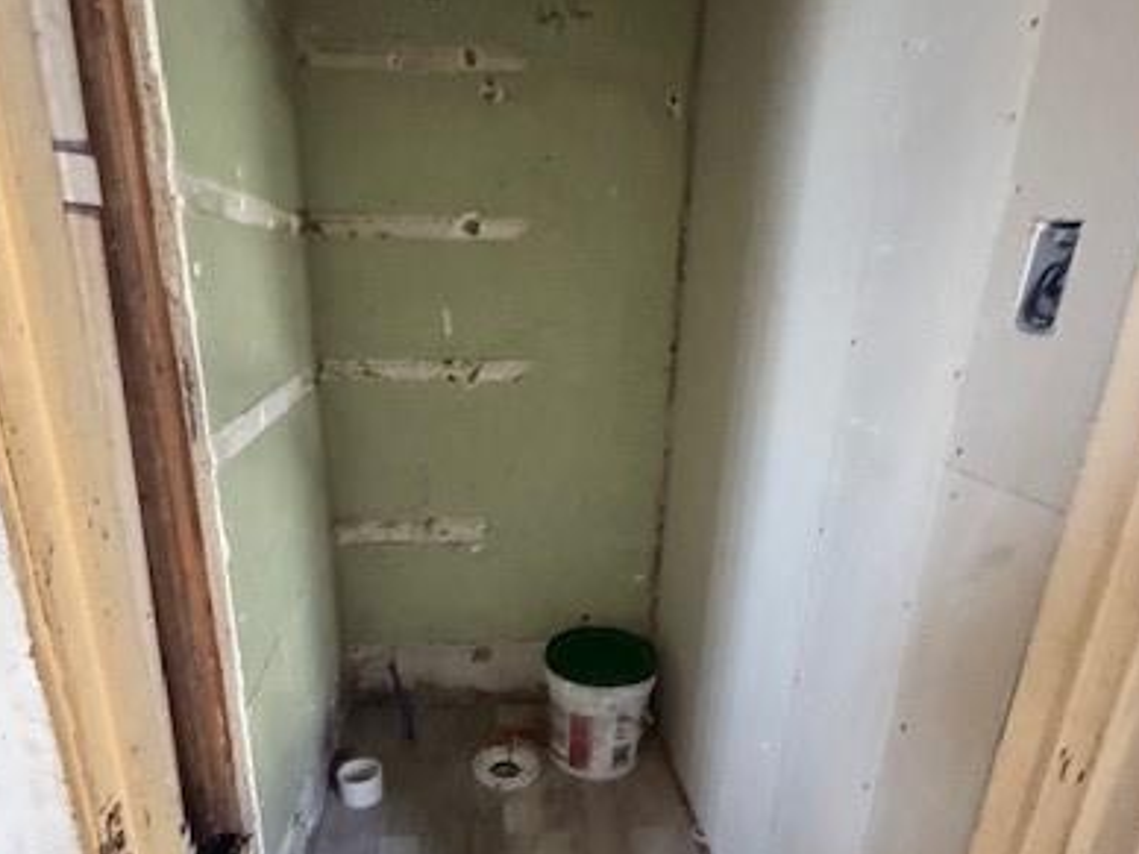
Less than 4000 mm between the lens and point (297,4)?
yes
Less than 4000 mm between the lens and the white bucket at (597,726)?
yes
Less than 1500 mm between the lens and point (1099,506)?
yes
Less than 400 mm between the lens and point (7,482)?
no
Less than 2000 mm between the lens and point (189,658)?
yes
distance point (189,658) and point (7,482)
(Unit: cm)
57.7
